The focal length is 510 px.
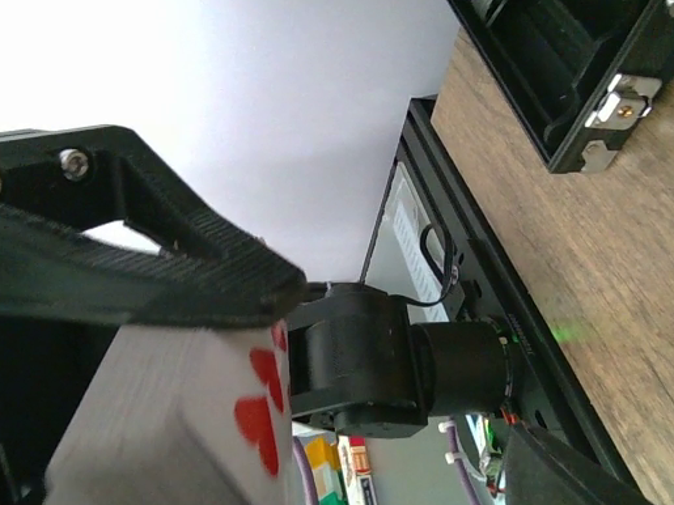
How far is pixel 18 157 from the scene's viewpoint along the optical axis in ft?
0.342

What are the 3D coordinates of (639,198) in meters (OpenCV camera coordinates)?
(0.146, -0.026, 0.244)

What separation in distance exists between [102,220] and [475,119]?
343 mm

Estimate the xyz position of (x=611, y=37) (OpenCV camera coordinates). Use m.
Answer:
(0.115, -0.090, 0.214)

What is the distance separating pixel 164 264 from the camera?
87 millimetres

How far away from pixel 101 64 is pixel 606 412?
485 millimetres

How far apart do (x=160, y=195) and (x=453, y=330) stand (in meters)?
0.253

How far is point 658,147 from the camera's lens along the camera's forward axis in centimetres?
23.4

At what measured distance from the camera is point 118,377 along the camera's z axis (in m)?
0.070

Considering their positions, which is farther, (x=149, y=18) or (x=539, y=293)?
(x=149, y=18)

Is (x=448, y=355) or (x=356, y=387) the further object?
(x=448, y=355)

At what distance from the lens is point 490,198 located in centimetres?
38.3

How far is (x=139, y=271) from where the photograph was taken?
0.275ft

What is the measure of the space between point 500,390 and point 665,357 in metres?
0.112

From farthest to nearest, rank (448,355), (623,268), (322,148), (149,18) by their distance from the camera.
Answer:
(322,148) → (149,18) → (448,355) → (623,268)

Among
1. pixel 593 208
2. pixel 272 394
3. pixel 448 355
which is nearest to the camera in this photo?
pixel 272 394

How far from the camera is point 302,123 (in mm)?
548

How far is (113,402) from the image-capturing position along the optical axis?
0.212 ft

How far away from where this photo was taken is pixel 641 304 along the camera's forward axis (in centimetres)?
24.1

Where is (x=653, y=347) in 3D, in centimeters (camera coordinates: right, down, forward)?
(14.8, 4.4, 23.3)

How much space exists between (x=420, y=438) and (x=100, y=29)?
0.479 meters

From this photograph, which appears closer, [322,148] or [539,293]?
[539,293]

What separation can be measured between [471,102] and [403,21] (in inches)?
5.10
